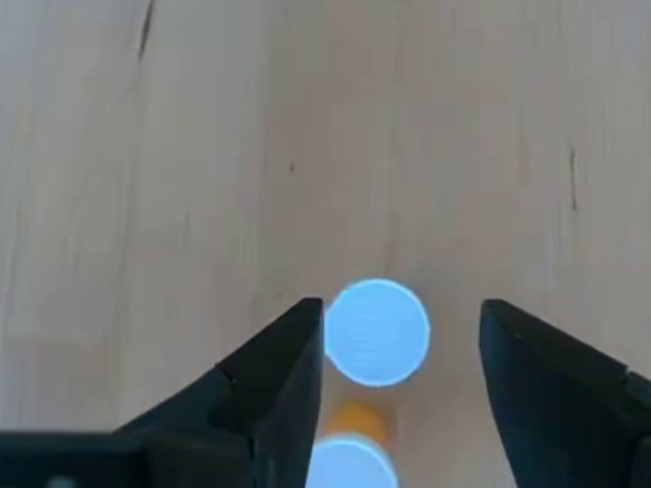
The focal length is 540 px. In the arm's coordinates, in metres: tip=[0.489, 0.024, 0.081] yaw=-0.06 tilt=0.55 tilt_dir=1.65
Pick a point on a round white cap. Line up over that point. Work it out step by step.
Round white cap: at (378, 332)
Going straight down, the gripper lands at: (400, 330)
Error right in the image ≈ -0.006 m
Error up in the image ≈ 0.000 m
Image right, in the arm's axes = (cos(yaw), sin(yaw)) = (cos(-0.06), sin(-0.06)) = (0.998, -0.060)
Image up, in the arm's axes = (-sin(yaw), cos(yaw)) = (0.060, 0.998)
Move = error right * image right + error up * image up = -0.006 * (0.998, -0.060) + 0.000 * (0.060, 0.998) = (-0.006, 0.000) m
Goal = tip + move = (0.489, 0.024) + (-0.006, 0.000) = (0.483, 0.024) m
Distance to move = sqrt((-0.006)^2 + 0.000^2) = 0.006 m
Lined up before the move (within 0.02 m)? 0.006 < 0.02, so yes
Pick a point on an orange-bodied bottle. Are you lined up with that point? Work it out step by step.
Orange-bodied bottle: at (353, 477)
Going straight down, the gripper lands at: (400, 330)
Error right in the image ≈ -0.012 m
Error up in the image ≈ -0.034 m
Image right, in the arm's axes = (cos(yaw), sin(yaw)) = (cos(-0.06), sin(-0.06)) = (0.998, -0.060)
Image up, in the arm's axes = (-sin(yaw), cos(yaw)) = (0.060, 0.998)
Move = error right * image right + error up * image up = -0.012 * (0.998, -0.060) + (-0.034) * (0.060, 0.998) = (-0.014, -0.033) m
Goal = tip + move = (0.489, 0.024) + (-0.014, -0.033) = (0.475, -0.009) m
Distance to move = sqrt((-0.014)^2 + (-0.033)^2) = 0.036 m
Lined up (within 0.02 m)? 0.036 >= 0.02, so no
